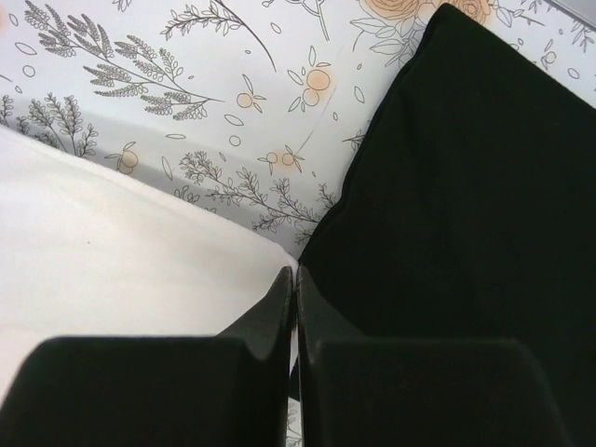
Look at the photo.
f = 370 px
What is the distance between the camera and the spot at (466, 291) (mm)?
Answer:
It's 209 millimeters away.
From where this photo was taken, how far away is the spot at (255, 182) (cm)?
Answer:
About 21.1 centimeters from the camera.
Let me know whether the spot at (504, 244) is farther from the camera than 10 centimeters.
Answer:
yes
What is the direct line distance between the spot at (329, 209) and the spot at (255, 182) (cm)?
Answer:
Roughly 4.6 centimeters in a straight line.
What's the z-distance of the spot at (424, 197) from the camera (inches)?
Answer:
The depth is 7.9 inches.
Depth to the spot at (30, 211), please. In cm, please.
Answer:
Maybe 16.7 centimeters.
